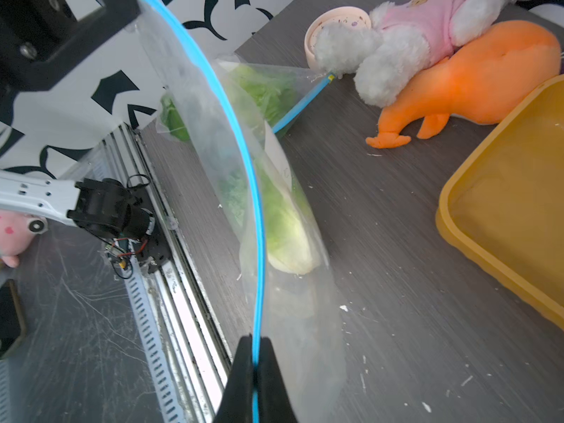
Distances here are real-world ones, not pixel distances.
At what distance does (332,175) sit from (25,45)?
0.381m

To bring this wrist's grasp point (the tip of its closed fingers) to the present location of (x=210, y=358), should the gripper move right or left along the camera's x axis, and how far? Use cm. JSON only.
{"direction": "left", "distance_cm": 11.3}

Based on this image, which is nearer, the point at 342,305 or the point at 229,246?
the point at 342,305

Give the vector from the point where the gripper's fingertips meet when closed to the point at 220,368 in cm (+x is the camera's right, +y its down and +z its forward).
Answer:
(-9.3, 18.6, 28.0)

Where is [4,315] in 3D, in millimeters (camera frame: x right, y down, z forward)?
(-637, 223, 482)

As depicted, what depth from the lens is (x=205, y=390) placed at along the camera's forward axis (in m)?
0.368

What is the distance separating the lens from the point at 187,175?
0.506 meters

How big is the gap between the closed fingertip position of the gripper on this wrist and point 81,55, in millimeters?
173

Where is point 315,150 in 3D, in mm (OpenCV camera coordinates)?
(58, -105, 445)

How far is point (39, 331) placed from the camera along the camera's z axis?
470mm

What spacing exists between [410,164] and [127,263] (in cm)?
55.1

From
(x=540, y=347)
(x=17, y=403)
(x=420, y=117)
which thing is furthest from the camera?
(x=17, y=403)

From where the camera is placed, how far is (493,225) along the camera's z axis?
1.115 feet

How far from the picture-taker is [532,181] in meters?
0.344

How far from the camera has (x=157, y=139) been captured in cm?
56.8

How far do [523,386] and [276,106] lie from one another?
449 millimetres

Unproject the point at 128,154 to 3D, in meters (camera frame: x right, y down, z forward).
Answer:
(-0.387, -0.133, 0.564)

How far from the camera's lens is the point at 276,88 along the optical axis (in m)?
0.378

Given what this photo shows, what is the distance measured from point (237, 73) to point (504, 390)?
0.526 meters

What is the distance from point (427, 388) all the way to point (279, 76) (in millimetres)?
456

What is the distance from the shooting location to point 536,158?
1.156 ft

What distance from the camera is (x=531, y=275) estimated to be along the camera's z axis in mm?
314

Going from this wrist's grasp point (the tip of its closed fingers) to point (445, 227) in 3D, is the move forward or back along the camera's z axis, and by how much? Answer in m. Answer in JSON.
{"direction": "forward", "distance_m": 0.212}

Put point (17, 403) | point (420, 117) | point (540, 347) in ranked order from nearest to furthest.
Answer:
point (540, 347) < point (420, 117) < point (17, 403)

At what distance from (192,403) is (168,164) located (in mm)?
442

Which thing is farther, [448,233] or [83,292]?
[83,292]

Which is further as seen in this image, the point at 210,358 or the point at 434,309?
the point at 210,358
